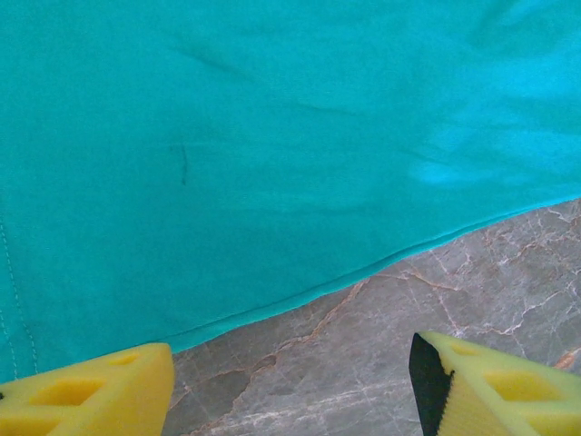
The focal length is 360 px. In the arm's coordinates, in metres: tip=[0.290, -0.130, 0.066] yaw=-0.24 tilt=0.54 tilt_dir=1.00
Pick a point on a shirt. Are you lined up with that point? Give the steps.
Shirt: at (273, 136)
Spot straight below the gripper: (267, 310)
Offset right in the picture ≈ 0.004 m
Offset up in the picture ≈ 0.073 m
Picture right, in the arm's axes = (cos(yaw), sin(yaw)) = (cos(-0.24), sin(-0.24)) = (0.971, -0.238)
Picture up, in the arm's axes = (-sin(yaw), cos(yaw)) = (0.238, 0.971)
Move = offset right × picture right + offset up × picture up = 0.004 × (0.971, -0.238) + 0.073 × (0.238, 0.971) = (0.021, 0.070) m
Goal = tip + move = (0.290, -0.130) + (0.021, 0.070) = (0.311, -0.060) m
Distance to move = √(0.021² + 0.070²) = 0.073 m
Lined up (within 0.02 m)? 0.073 ≥ 0.02, so no
